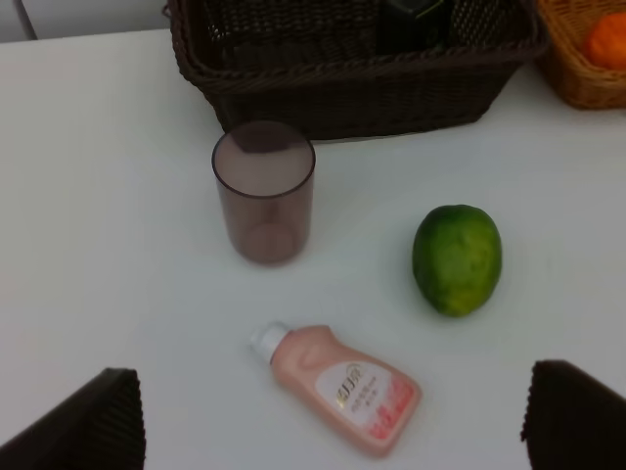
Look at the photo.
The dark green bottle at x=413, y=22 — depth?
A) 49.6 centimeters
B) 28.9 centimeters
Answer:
A) 49.6 centimeters
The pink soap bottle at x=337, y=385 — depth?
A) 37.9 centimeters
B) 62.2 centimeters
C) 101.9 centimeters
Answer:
A) 37.9 centimeters
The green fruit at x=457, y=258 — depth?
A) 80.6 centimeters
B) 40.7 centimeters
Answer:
B) 40.7 centimeters
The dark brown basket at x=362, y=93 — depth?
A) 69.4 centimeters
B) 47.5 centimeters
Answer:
B) 47.5 centimeters
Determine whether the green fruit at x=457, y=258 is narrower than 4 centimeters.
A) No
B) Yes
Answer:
A) No
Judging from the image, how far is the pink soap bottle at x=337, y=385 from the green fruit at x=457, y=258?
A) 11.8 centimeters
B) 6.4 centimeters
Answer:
A) 11.8 centimeters
